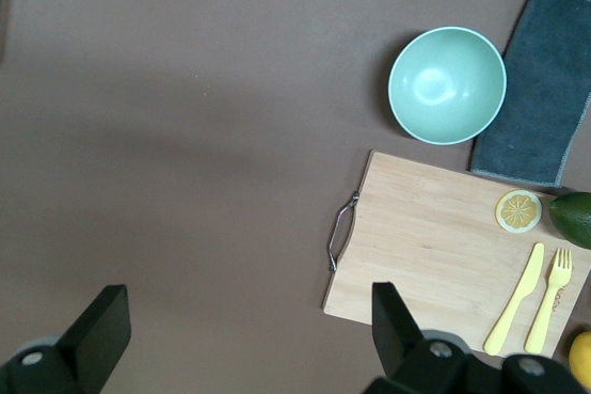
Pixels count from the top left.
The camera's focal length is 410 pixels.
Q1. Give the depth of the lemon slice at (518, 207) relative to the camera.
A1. 53.1 cm.

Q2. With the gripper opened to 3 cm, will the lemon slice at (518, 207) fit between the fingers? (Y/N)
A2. N.

